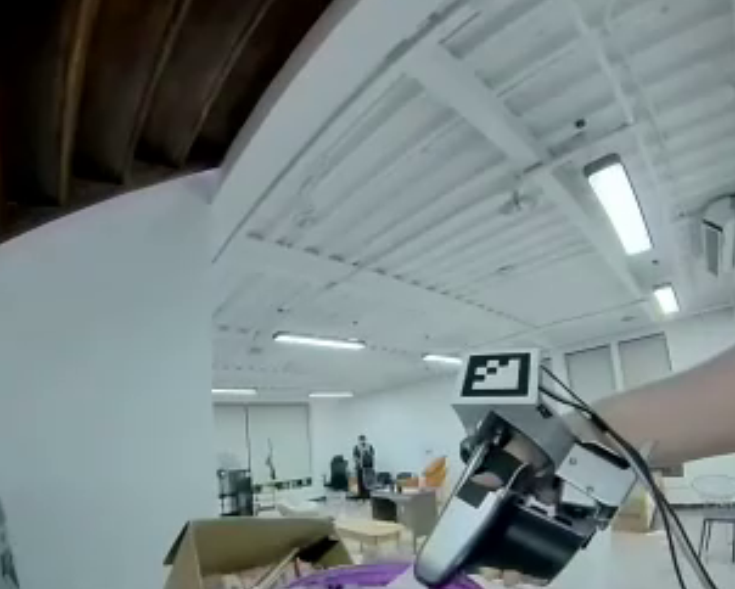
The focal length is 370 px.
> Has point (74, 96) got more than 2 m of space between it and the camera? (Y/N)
N
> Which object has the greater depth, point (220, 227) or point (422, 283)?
Point (422, 283)
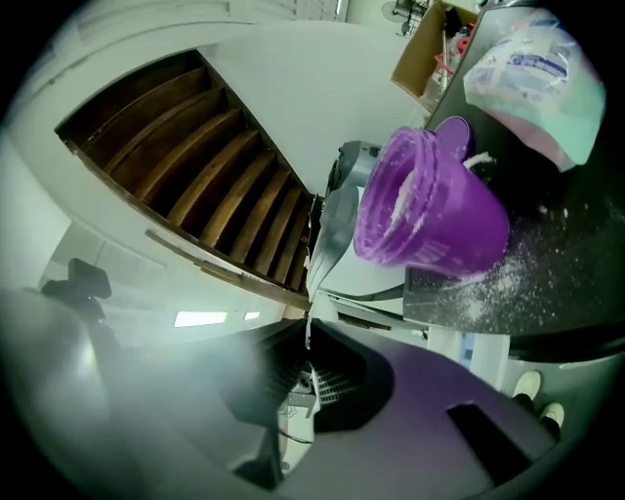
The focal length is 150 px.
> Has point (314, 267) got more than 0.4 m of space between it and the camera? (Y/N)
Y
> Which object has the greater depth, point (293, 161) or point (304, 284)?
Point (304, 284)
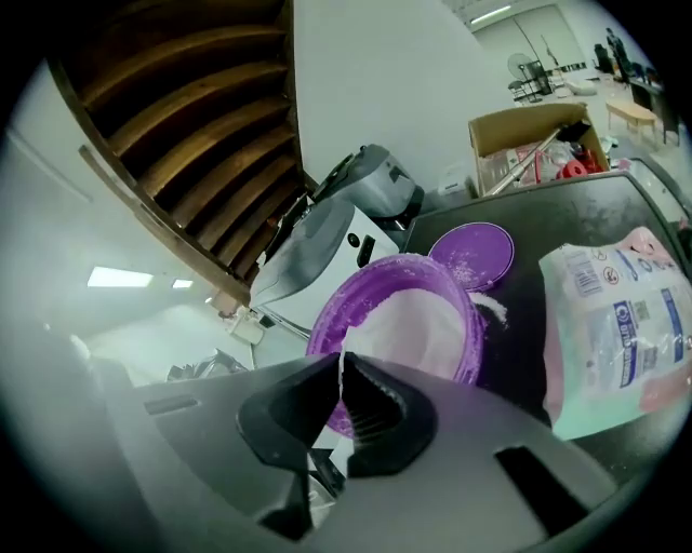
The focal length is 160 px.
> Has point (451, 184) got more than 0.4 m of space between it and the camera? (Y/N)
Y
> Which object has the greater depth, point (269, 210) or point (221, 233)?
Point (269, 210)
